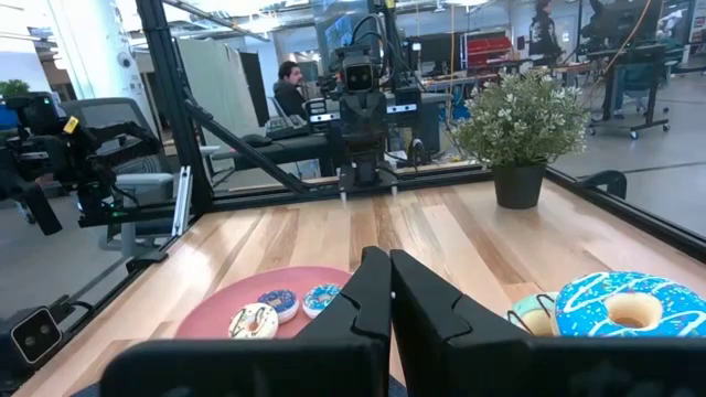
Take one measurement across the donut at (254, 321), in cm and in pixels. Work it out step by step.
Physical span ≈ 4.7 cm
Edge pixels: (232, 320), (277, 320)
Apparent span = 277 − 232 = 45 px
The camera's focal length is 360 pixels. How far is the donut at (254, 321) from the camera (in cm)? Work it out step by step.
Distance from the camera = focal length × physical span ÷ apparent span = 360 × 4.7 ÷ 45 = 37.6 cm
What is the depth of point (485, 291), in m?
0.40
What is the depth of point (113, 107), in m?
1.75
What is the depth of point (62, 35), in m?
2.87
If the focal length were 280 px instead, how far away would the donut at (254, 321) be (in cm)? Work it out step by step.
Distance from the camera = focal length × physical span ÷ apparent span = 280 × 4.7 ÷ 45 = 29.2 cm
